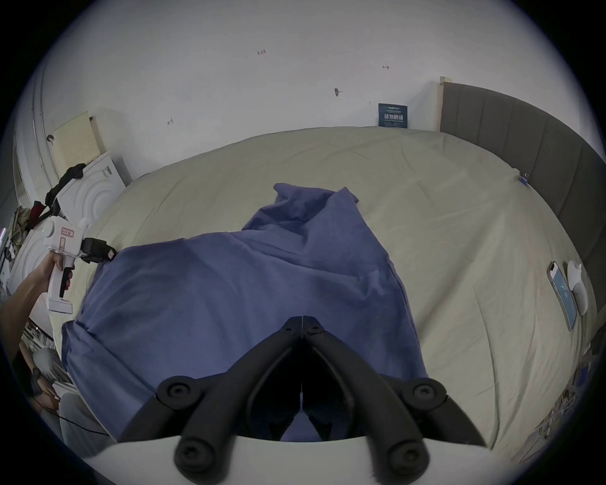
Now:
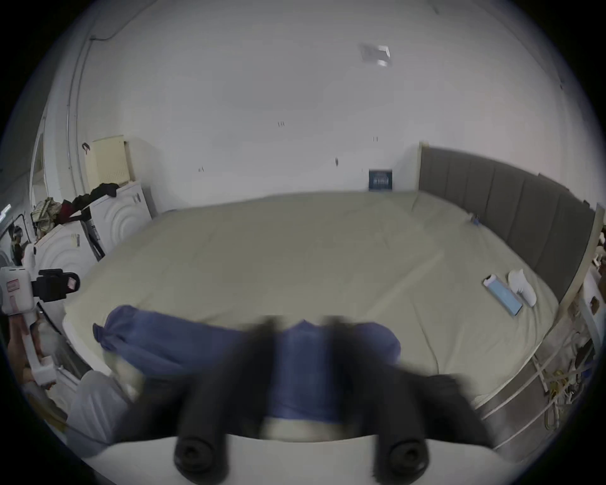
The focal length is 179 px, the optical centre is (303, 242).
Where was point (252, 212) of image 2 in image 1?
[224, 159]
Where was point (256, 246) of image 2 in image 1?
[212, 205]
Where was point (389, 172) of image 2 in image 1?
[404, 108]
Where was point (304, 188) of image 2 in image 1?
[296, 127]
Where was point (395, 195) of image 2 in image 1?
[414, 133]
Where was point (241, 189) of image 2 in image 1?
[218, 136]
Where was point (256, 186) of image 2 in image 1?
[236, 129]
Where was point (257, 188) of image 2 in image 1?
[237, 132]
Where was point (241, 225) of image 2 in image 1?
[204, 178]
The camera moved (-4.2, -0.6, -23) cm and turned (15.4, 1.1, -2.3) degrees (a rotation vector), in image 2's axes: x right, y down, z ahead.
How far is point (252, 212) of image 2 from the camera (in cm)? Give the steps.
Match in image 1: (224, 159)
Lens distortion: too large to triangulate
Estimated depth ≈ 88.4 cm
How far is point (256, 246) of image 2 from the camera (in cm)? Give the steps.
Match in image 1: (212, 205)
Lens distortion: too large to triangulate
Estimated depth ≈ 57.8 cm
